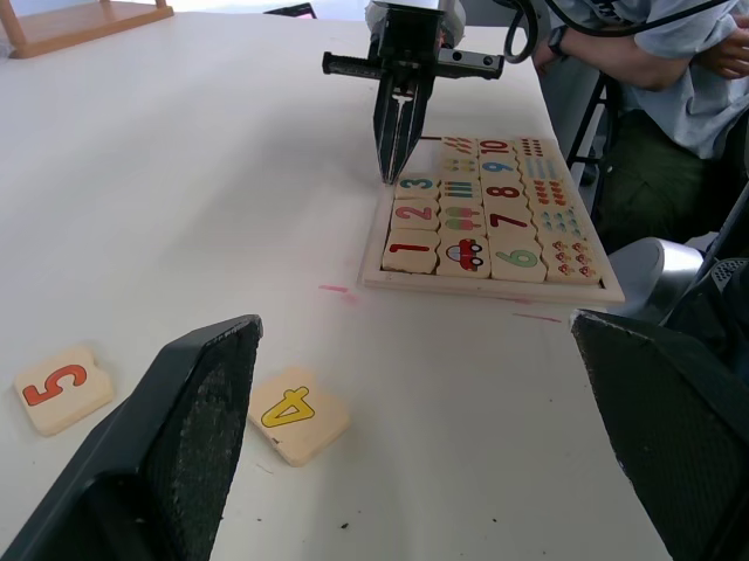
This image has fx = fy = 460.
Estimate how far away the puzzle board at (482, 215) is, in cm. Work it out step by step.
Actual span ~ 12.7 cm
Endpoints: (377, 208), (591, 223)
Apparent span = sqrt((591 - 377)**2 + (223 - 208)**2) = 215 px
Distance = focal length * actual span / apparent span = 460 * 12.7 / 215 = 27.2 cm
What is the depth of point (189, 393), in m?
0.07
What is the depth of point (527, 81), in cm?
51.2
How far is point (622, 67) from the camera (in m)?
1.04
